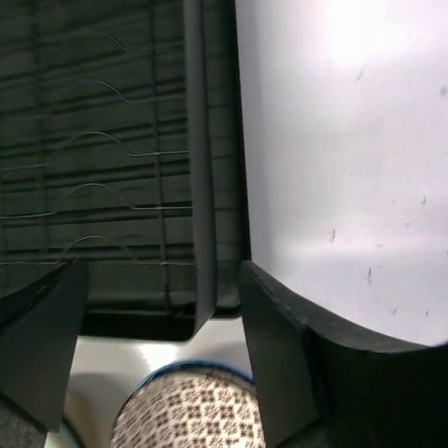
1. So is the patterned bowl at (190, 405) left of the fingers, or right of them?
Right
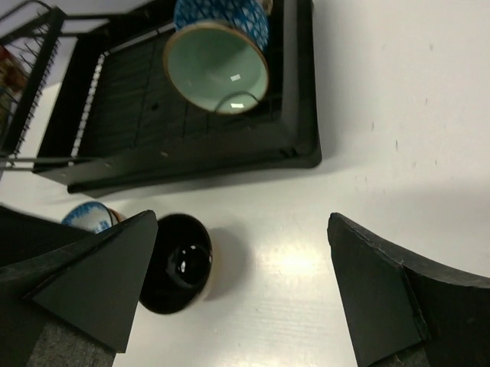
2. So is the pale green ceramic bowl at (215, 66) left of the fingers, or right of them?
Left
